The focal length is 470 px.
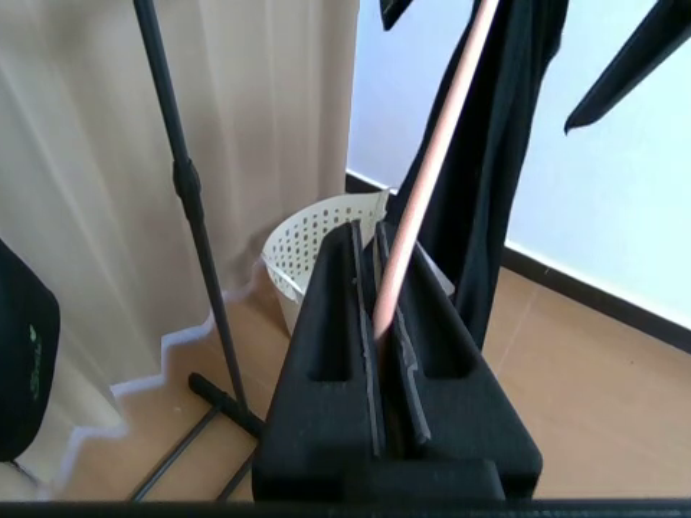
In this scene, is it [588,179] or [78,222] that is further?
[588,179]

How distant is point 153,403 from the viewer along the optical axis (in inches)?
48.12

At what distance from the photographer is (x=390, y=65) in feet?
4.463

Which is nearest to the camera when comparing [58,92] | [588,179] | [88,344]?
[58,92]

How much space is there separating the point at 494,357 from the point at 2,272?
4.253 ft

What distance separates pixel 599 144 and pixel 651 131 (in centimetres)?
11.9

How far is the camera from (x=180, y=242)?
1087mm

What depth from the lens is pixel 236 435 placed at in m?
1.173

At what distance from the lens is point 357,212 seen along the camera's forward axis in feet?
4.591

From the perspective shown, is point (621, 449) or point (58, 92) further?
point (621, 449)

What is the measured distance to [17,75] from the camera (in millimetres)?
589

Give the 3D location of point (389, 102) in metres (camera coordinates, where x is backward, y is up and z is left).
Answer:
(-1.456, 0.490, -0.136)

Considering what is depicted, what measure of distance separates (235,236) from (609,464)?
1.165 meters

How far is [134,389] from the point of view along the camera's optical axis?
1.224m

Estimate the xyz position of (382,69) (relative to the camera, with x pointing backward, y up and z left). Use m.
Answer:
(-1.388, 0.567, -0.108)

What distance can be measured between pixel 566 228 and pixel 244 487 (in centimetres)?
119.9

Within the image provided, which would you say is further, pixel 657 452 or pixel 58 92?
pixel 657 452

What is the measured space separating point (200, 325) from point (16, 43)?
3.039 ft

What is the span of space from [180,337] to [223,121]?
64.9cm

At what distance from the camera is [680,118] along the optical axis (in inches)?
43.83

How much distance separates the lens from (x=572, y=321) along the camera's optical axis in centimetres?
154.4

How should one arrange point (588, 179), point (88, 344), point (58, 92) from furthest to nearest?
point (588, 179)
point (88, 344)
point (58, 92)

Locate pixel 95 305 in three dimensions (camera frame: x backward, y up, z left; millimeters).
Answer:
(-922, -94, 506)
